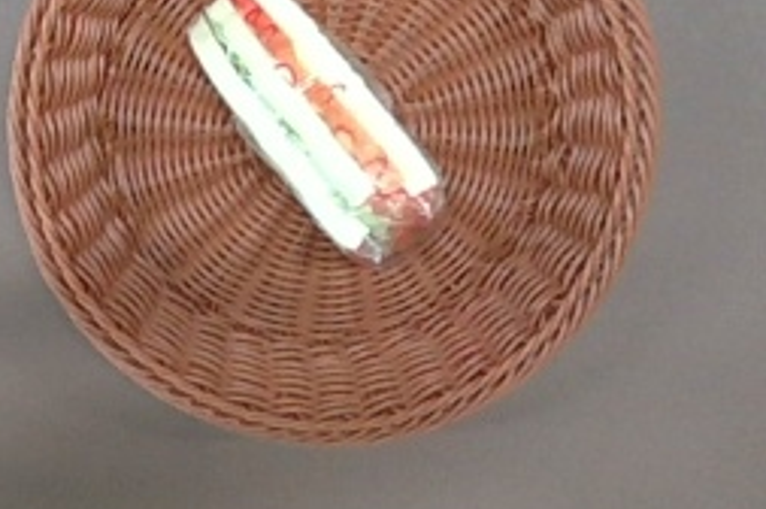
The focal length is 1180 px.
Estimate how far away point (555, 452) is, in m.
0.625
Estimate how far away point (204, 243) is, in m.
0.588
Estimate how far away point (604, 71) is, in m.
0.531
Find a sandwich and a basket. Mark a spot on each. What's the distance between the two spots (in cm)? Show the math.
Sandwich: pixel (313, 107), depth ~ 48.8 cm
Basket: pixel (146, 289), depth ~ 58.2 cm
Offset across the image ~ 10.6 cm
Depth offset = 58.2 - 48.8 = 9.4 cm
Total distance = sqrt(offset across the image**2 + depth offset**2) = sqrt(10.6**2 + 9.4**2) = 14.2 cm
